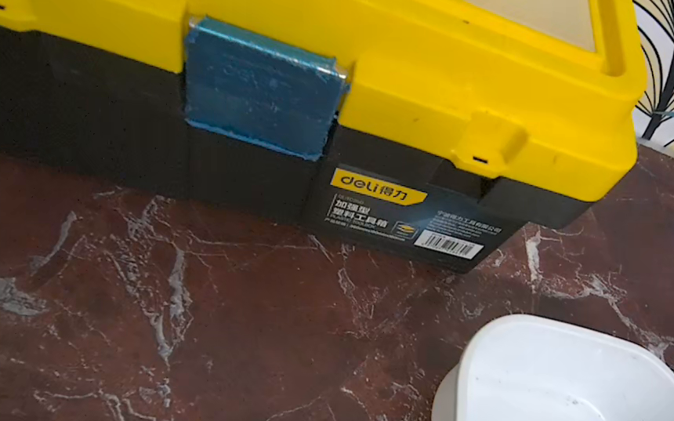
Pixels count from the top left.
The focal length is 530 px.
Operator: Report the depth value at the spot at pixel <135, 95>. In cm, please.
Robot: 24.6 centimetres.
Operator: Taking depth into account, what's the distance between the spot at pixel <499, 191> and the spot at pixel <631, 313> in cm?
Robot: 22.7 centimetres.
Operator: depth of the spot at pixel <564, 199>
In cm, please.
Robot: 26.2 centimetres.
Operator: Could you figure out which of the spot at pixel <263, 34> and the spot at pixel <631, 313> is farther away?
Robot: The spot at pixel <631, 313>.
